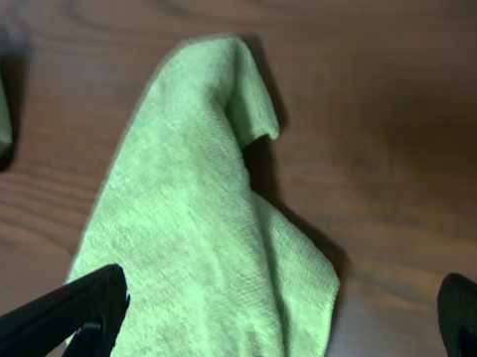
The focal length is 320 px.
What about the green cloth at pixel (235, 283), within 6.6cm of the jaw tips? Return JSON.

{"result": false}

